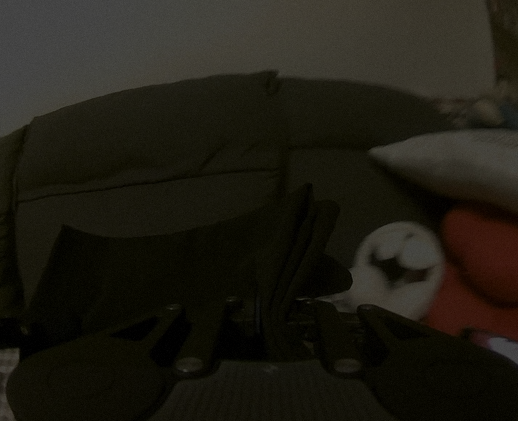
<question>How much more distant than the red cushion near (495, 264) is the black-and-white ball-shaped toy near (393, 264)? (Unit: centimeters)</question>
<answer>That's about 17.7 cm.</answer>
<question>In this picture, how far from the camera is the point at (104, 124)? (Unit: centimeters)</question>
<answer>It's about 43.8 cm away.</answer>
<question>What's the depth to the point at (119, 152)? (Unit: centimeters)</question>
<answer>I'd say 43.3 cm.</answer>
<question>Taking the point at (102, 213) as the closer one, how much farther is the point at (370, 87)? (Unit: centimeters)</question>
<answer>Approximately 20.7 cm.</answer>
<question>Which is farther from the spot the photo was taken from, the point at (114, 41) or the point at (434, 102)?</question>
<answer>the point at (434, 102)</answer>
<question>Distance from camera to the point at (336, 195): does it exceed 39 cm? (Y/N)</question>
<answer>Y</answer>
